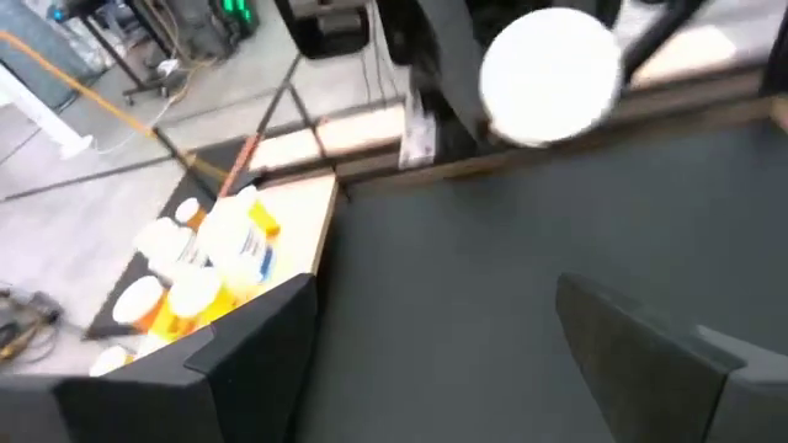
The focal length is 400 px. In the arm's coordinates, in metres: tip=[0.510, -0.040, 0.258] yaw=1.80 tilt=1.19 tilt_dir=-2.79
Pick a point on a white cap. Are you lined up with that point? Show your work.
White cap: at (138, 300)
Where the gripper would land if it went straight down: below the picture
Gap right in the picture ≈ -0.320 m
Gap up in the picture ≈ 0.167 m
Picture right, in the arm's axes = (cos(yaw), sin(yaw)) = (cos(1.80), sin(1.80)) = (-0.227, 0.974)
Picture up, in the arm's axes = (-sin(yaw), cos(yaw)) = (-0.974, -0.227)
Move = gap right × picture right + gap up × picture up = -0.320 × (-0.227, 0.974) + 0.167 × (-0.974, -0.227) = (-0.090, -0.350) m
Target = tip + move = (0.510, -0.040) + (-0.090, -0.350) = (0.420, -0.390) m
Length of the move = √((-0.090)² + (-0.350)²) = 0.361 m
Lined up (within 0.02 m)? 0.361 ≥ 0.02, so no
